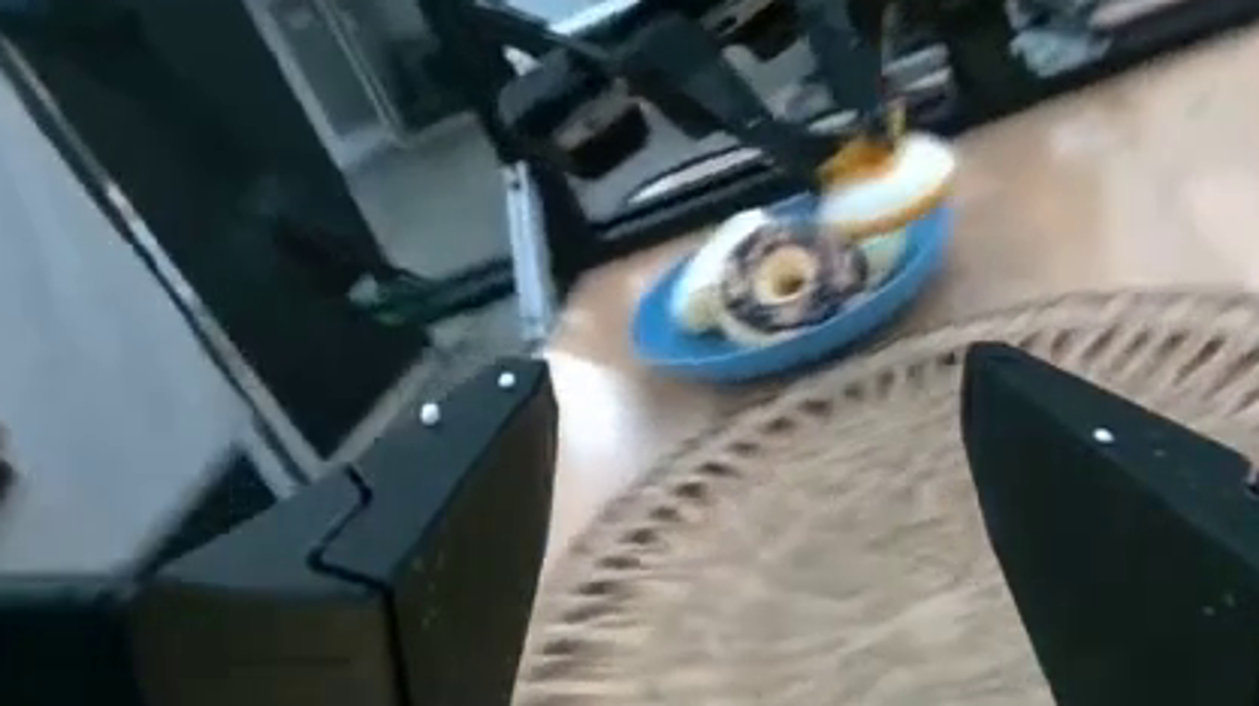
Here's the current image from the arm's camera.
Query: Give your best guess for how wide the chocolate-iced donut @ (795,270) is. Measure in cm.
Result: 7.8 centimeters
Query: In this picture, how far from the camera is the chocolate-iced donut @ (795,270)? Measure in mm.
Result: 516 millimeters
